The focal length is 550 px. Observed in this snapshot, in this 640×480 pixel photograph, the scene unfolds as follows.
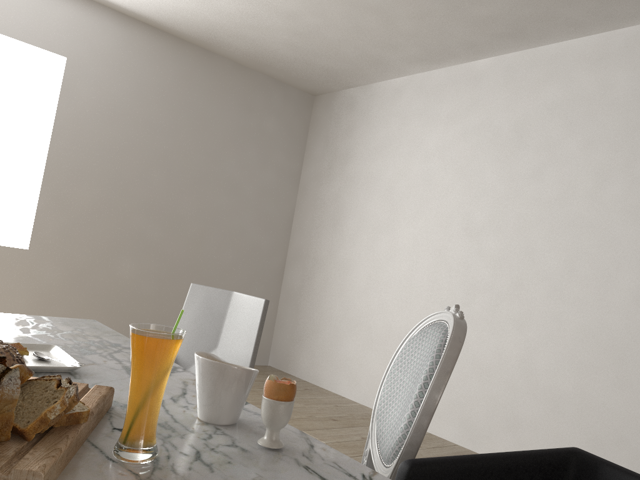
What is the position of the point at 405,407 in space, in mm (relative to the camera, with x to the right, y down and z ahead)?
(178, 350, 1156)

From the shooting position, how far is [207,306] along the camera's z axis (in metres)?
1.91

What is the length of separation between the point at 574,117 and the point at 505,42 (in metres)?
0.63

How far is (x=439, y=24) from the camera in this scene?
3187 mm

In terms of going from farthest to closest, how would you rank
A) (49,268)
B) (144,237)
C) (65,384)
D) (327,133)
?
(327,133) → (144,237) → (49,268) → (65,384)

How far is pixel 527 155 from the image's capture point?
3.20 meters

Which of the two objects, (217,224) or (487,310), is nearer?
(487,310)

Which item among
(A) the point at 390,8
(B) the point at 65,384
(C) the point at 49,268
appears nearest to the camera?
(B) the point at 65,384

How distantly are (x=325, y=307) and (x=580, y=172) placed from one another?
211cm

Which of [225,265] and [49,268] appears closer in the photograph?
[49,268]

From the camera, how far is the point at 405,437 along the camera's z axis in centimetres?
111

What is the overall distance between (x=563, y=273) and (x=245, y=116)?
269 cm

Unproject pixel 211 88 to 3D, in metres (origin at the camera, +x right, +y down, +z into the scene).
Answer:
(-0.83, -1.16, 4.25)

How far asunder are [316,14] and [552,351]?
2.34 m

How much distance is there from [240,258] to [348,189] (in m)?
1.04

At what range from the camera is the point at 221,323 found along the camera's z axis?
6.15 feet

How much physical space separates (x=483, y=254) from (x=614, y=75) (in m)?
1.17

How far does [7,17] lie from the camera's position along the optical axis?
11.0 ft

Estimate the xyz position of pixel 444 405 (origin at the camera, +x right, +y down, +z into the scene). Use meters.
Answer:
(0.75, 1.00, 3.34)

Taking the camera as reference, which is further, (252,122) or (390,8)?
(252,122)

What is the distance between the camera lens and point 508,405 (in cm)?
303

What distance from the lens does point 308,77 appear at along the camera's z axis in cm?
443

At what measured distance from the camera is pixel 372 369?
12.6ft
